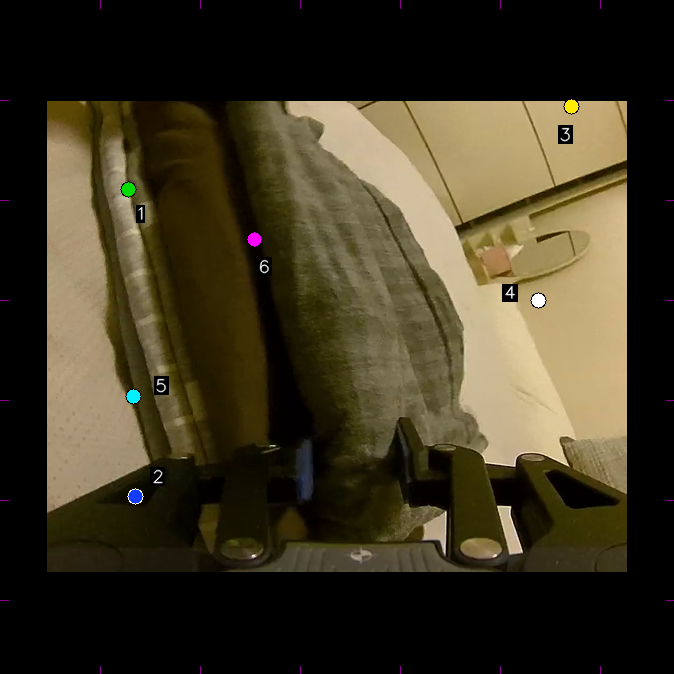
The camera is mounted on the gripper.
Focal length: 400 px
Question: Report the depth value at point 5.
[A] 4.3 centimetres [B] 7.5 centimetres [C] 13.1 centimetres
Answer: C

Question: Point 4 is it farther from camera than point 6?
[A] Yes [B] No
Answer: A

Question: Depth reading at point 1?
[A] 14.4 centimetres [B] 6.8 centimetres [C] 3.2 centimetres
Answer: A

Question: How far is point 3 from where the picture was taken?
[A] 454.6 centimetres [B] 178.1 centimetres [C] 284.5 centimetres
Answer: B

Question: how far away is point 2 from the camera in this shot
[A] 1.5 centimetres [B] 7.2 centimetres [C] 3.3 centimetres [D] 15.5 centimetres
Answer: B

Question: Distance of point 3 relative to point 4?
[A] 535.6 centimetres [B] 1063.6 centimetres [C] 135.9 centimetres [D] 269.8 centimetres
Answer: C

